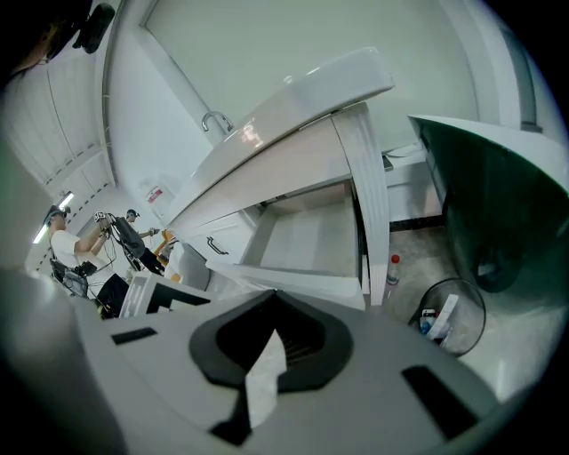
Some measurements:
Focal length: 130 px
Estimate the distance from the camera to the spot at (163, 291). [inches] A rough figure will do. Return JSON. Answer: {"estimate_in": 3}
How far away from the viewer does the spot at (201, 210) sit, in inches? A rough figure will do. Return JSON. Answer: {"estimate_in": 16}
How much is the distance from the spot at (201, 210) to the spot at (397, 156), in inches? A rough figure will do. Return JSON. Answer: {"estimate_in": 35}
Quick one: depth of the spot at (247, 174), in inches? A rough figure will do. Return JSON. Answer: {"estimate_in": 10}
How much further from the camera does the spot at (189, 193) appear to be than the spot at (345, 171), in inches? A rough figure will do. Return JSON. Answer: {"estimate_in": 5}
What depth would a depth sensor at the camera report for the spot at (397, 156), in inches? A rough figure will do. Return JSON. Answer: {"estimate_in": 20}
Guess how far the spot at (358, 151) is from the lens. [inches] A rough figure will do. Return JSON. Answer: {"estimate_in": 6}
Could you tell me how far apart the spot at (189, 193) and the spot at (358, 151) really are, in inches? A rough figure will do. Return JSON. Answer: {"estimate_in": 15}
